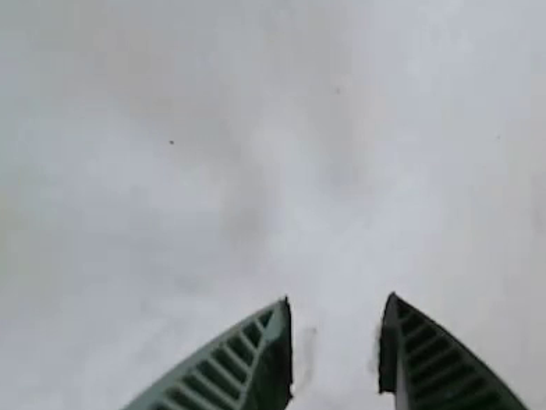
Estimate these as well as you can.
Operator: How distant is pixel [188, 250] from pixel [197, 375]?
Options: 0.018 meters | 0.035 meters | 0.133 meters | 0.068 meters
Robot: 0.068 meters
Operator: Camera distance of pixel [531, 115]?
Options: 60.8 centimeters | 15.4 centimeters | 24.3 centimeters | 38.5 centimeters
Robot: 15.4 centimeters
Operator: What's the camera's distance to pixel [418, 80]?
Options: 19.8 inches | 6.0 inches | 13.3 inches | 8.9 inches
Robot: 6.0 inches
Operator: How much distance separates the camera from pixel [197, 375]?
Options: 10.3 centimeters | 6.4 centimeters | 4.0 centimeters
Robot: 10.3 centimeters
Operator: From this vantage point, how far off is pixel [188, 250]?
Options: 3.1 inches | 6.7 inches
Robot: 6.7 inches
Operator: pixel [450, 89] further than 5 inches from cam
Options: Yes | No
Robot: Yes
